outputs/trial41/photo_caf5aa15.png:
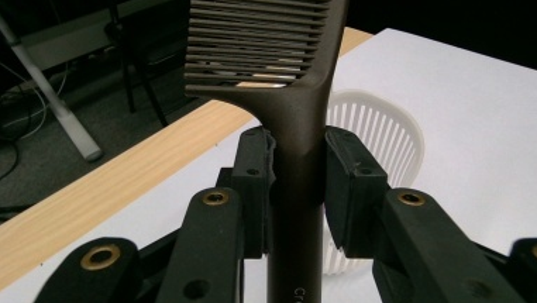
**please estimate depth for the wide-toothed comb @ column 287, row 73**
Somewhere near 9.9 cm.

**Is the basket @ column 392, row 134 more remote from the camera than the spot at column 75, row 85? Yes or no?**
No

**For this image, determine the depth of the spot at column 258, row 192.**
Maybe 7.7 cm.

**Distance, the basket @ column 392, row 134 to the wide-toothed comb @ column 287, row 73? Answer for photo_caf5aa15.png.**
Somewhere around 18.8 cm.

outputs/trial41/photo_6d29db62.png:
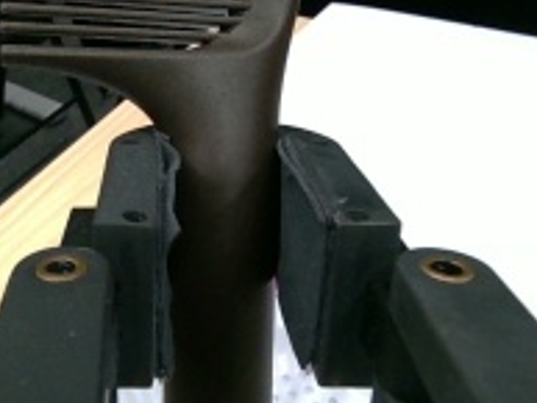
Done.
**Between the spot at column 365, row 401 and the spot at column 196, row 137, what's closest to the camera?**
The spot at column 196, row 137 is the nearer one.

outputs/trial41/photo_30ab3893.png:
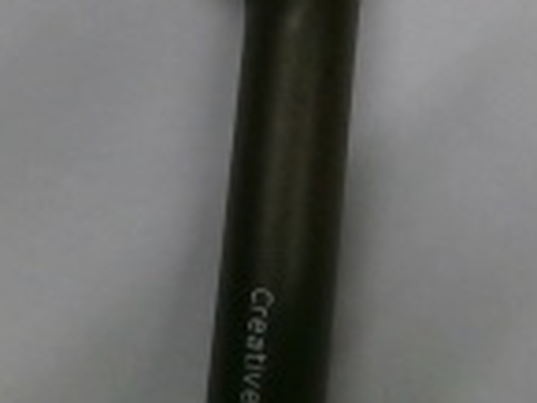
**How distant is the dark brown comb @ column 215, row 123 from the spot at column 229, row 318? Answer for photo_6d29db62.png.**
Around 3.2 cm.

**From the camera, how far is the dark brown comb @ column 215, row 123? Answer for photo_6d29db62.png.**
Looks like 9.7 cm.

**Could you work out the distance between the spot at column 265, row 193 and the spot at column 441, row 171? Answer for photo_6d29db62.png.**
They're about 31.0 cm apart.

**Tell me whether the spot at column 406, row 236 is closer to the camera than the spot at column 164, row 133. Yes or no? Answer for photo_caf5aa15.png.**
Yes

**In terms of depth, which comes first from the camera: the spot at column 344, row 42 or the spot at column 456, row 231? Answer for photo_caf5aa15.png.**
The spot at column 456, row 231, it seems.

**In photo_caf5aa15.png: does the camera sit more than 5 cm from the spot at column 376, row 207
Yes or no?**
Yes

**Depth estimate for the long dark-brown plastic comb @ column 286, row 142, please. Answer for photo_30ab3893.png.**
13.3 cm or so.

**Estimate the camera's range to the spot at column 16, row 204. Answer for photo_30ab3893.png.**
The camera is 14.7 cm from the spot at column 16, row 204.

